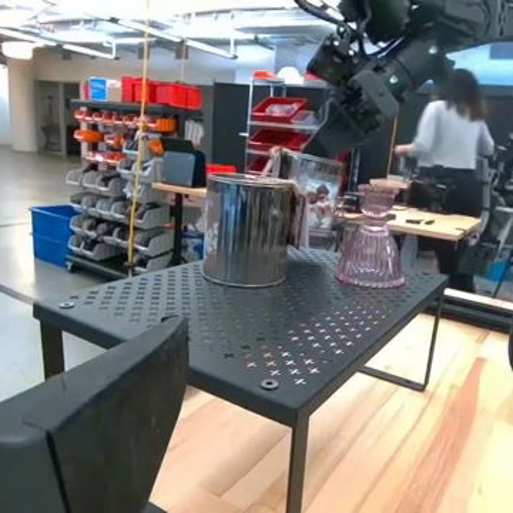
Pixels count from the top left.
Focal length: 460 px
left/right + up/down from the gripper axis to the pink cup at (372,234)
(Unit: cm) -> right by 4.6 centimetres / down by 7.2 centimetres
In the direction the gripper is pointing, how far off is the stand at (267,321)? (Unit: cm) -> 20.2 centimetres
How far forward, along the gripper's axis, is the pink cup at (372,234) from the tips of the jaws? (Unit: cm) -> 33.0 centimetres
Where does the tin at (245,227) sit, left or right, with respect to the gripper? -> left
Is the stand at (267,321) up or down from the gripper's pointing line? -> down
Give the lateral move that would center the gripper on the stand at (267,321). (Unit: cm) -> left by 4.4 centimetres
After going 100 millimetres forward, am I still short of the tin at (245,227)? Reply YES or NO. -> YES
